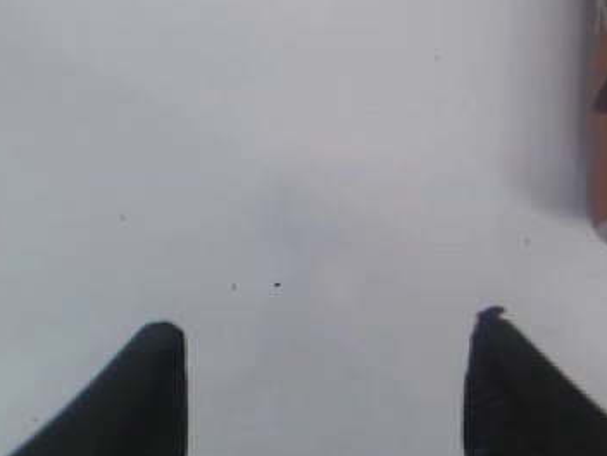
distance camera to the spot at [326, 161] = 10 in.
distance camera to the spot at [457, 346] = 10 in.
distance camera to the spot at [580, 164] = 10 in.
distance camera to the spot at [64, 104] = 9 in.
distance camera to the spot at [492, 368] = 4 in.
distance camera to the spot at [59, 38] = 9 in.
